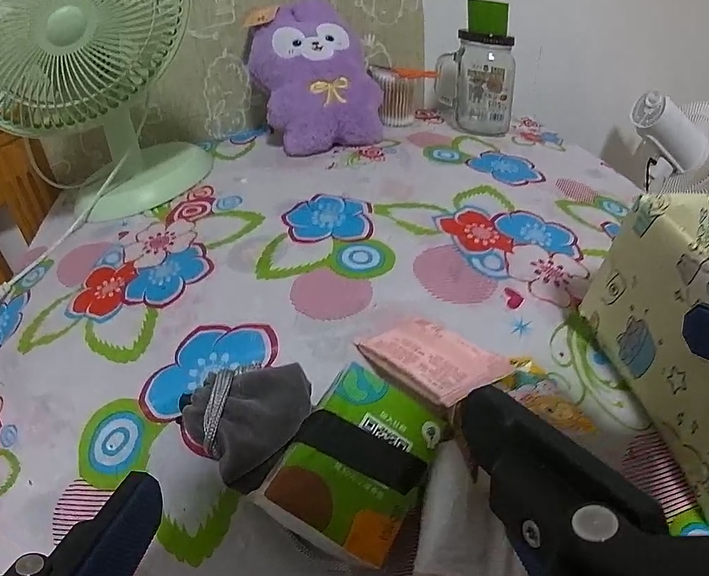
**depth of the green tissue pack at <359, 475>
Report lengths in meters. Reply in plain English.**
The camera sees the green tissue pack at <359, 475> at a depth of 0.151 m.

**Checking: how far is the point at <336, 325> from my camera right now (meters)? Reply in plain English.**
The camera is separated from the point at <336, 325> by 0.259 m.

**Taking depth into account, what's the distance between the grey pouch at <250, 419> and the green tissue pack at <359, 475> (meters)? Reply in plain English.**
Going straight from the grey pouch at <250, 419> to the green tissue pack at <359, 475> covers 0.052 m.

**Work out how far the point at <660, 141> is from the point at <364, 520>. Report lengths in meters. Reply in plain English.**
The straight-line distance between the point at <660, 141> and the point at <364, 520> is 0.825 m.

**In three-dimensional space, how far apart are the point at <531, 364> and the point at <71, 446> (meters)? Reply in plain English.**
Going straight from the point at <531, 364> to the point at <71, 446> covers 0.256 m.

